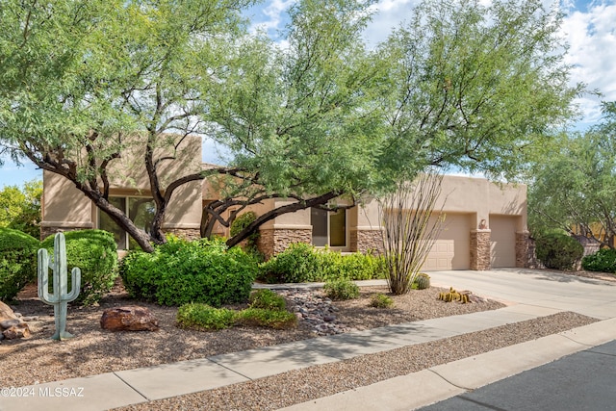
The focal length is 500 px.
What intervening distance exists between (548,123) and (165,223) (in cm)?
1005

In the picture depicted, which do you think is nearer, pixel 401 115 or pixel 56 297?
pixel 56 297

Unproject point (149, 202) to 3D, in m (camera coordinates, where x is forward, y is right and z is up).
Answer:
(14.69, -4.63, 0.08)

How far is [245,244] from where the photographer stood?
16391mm

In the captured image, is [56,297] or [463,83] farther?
[463,83]

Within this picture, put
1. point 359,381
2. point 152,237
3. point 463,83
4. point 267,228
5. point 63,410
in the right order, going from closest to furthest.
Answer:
point 63,410 → point 359,381 → point 463,83 → point 152,237 → point 267,228

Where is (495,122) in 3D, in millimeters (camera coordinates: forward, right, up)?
(8953, 3337, 1475)

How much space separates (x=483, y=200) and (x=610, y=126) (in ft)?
20.3

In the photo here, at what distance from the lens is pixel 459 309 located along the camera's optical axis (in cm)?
1090

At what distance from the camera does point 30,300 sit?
10609 millimetres

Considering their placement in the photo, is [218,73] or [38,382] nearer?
[38,382]

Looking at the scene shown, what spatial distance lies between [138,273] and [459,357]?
6.23m

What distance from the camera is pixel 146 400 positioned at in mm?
4910

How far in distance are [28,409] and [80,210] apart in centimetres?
958

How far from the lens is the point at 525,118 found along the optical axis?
910 cm

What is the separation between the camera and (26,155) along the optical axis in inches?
343

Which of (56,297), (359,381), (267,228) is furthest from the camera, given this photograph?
(267,228)

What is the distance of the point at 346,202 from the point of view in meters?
17.2

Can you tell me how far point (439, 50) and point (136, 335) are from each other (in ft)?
23.9

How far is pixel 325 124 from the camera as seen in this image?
26.8 feet

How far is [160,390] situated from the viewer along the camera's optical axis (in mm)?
5242

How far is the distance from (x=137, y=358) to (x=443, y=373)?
3.85m

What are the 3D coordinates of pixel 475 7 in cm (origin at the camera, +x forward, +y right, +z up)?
(954, 319, 377)
